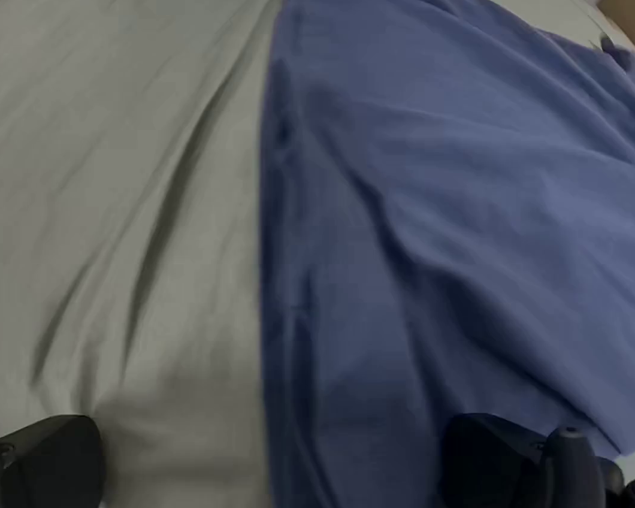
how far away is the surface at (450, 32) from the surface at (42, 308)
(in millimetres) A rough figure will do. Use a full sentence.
In the real scene, the surface at (42, 308) and the surface at (450, 32) are separated by 236 mm, point to point.
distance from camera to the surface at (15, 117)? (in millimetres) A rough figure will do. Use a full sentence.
In this image, the depth of the surface at (15, 117) is roughly 88 mm.
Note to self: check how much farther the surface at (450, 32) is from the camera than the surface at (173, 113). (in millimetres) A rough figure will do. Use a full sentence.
The camera's distance to the surface at (450, 32) is greater than its distance to the surface at (173, 113) by 66 mm.
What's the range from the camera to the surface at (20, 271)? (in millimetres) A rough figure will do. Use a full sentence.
Measured from the camera, the surface at (20, 271) is 73 mm away.
